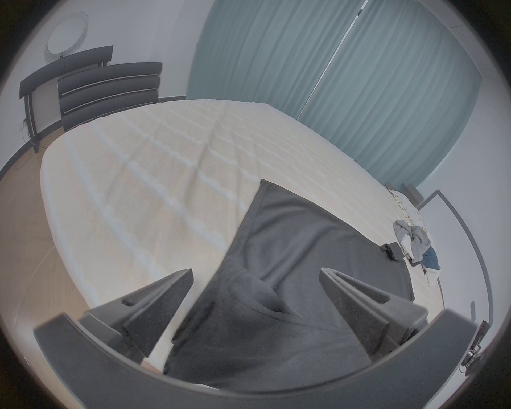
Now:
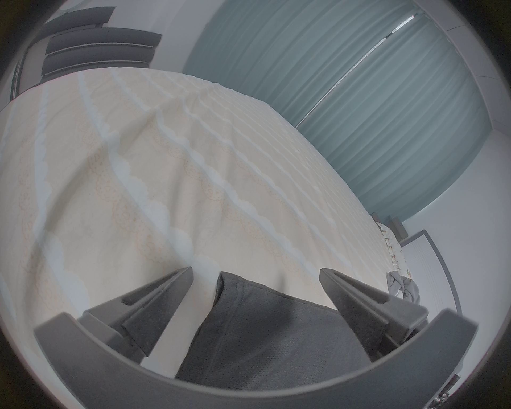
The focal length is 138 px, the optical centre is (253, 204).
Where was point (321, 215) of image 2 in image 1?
[312, 170]
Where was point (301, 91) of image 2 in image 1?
[295, 85]
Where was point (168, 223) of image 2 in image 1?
[238, 165]
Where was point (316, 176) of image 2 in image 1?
[312, 151]
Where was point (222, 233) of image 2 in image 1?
[257, 169]
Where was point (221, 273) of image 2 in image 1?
[260, 179]
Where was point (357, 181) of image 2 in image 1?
[364, 155]
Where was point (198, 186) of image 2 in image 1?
[244, 156]
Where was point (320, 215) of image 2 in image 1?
[311, 170]
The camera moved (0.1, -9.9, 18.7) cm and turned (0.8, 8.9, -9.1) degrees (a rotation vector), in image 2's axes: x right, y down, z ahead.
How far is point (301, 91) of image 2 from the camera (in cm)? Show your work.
Match in image 1: (295, 85)
Lens distortion: too large to triangulate
Depth ~ 98.4 cm
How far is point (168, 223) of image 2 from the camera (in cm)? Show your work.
Match in image 1: (238, 165)
Lens distortion: too large to triangulate
Depth ~ 9.3 cm
